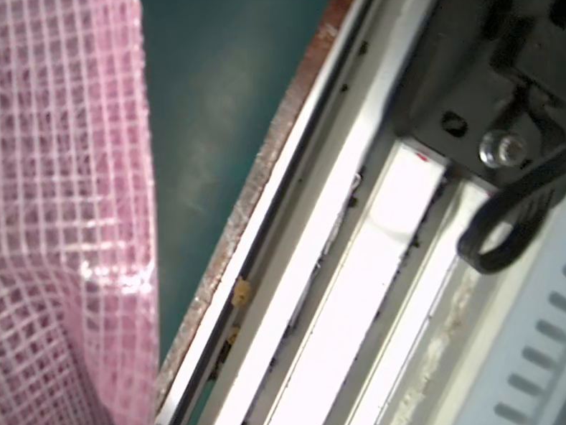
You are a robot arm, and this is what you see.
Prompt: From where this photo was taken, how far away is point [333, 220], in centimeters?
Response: 17.4 cm

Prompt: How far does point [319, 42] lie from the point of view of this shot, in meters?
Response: 0.162 m

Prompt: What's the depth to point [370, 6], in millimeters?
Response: 167 mm

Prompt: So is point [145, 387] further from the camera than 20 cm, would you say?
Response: nope

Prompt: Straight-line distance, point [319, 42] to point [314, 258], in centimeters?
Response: 6.7 cm

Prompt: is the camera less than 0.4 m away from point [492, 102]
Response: yep

